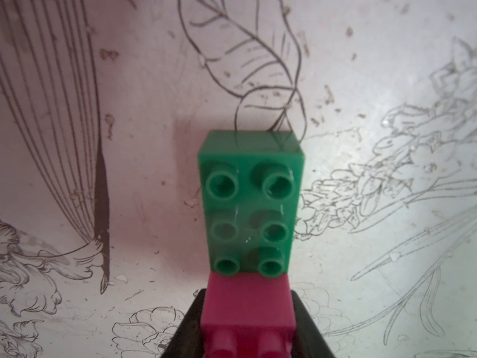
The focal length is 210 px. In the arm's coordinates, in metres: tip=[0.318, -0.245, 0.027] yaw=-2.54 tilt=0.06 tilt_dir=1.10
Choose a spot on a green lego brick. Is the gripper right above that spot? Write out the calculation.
Green lego brick: at (242, 180)
Going straight down, the gripper lands at: (248, 302)
Gap right in the picture ≈ -0.002 m
Gap up in the picture ≈ 0.059 m
Picture right, in the arm's axes = (cos(yaw), sin(yaw)) = (cos(-2.54), sin(-2.54)) = (-0.824, -0.566)
Picture up, in the arm's axes = (-sin(yaw), cos(yaw)) = (0.566, -0.824)
Move = gap right · picture right + gap up · picture up = -0.002 · (-0.824, -0.566) + 0.059 · (0.566, -0.824) = (0.035, -0.047) m
Goal = tip + move = (0.318, -0.245) + (0.035, -0.047) = (0.353, -0.292) m
Distance to move = √(0.035² + (-0.047)²) = 0.059 m
Lined up (within 0.02 m)? 0.059 ≥ 0.02, so no
